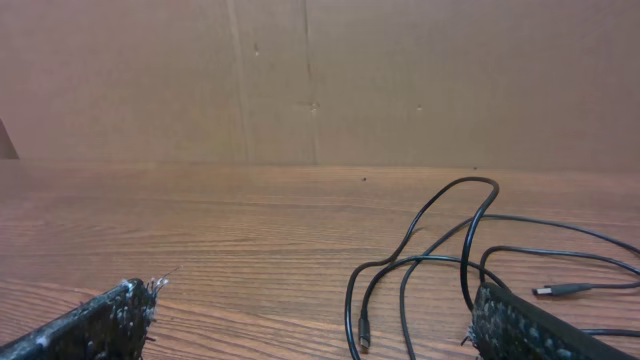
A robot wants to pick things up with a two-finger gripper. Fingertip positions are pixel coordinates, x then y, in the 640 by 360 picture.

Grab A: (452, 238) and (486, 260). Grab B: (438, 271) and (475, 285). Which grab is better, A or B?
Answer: A

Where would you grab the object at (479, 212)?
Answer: [[465, 226], [491, 232]]

